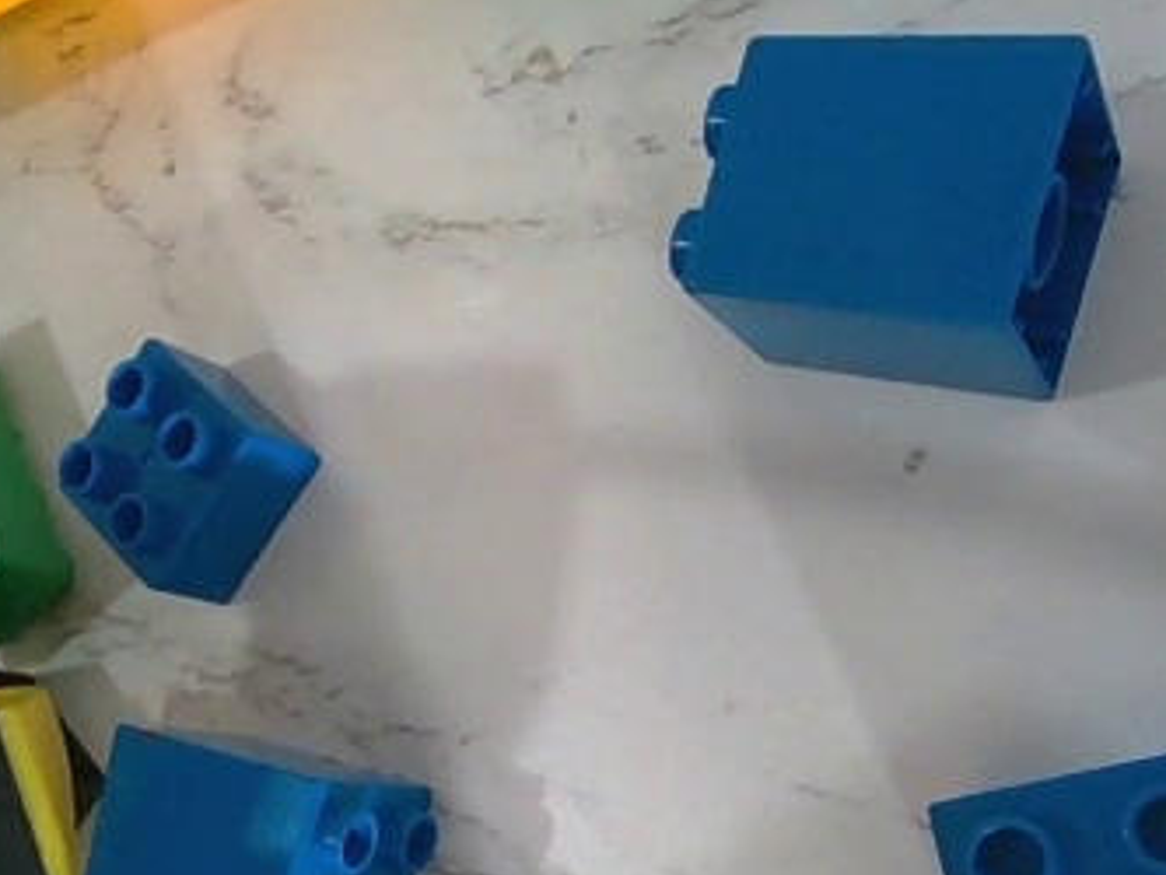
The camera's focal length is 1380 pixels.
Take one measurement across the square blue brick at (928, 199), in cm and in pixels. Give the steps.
True size ≈ 4.7 cm
Opposite edges: (715, 169), (1100, 224)
Size in the image = √((1100 − 715)² + (224 − 169)²) = 389 px
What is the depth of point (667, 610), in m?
0.195
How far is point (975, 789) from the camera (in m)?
0.169
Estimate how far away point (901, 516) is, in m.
0.179
